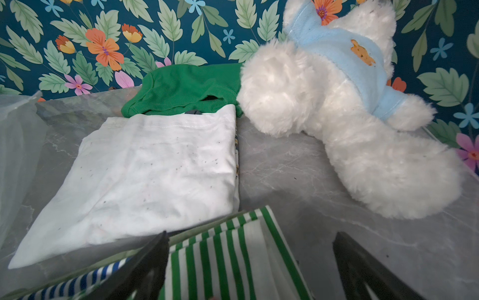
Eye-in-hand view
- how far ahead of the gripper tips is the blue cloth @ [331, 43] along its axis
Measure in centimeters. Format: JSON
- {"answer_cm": 15.5}
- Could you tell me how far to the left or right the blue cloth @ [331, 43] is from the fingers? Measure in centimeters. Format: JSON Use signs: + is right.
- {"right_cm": 9.6}
